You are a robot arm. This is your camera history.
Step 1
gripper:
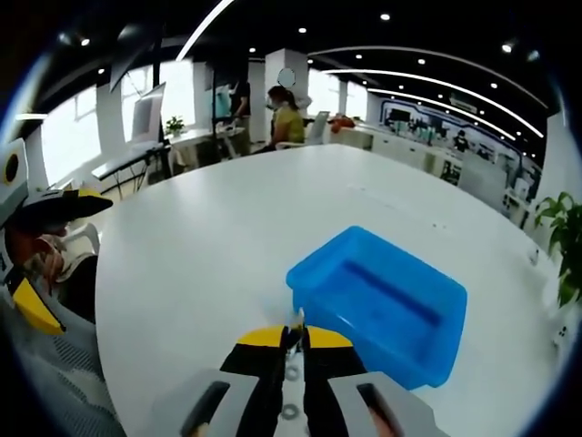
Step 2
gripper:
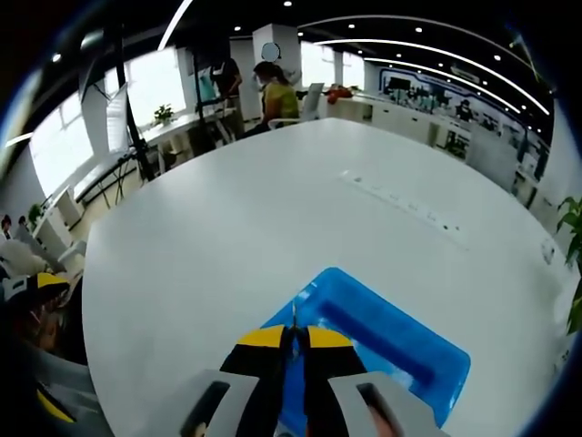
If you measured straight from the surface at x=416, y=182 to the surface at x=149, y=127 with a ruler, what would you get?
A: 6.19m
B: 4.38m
B
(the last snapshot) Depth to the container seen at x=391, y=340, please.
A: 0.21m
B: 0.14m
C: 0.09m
B
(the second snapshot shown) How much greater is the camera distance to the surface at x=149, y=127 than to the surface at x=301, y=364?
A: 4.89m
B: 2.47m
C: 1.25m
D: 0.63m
B
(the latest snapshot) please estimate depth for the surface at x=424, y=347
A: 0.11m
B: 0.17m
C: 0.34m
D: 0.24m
A
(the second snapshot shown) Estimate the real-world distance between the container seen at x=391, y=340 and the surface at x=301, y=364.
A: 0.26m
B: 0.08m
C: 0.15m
B
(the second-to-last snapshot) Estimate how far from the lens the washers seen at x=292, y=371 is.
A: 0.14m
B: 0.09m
A
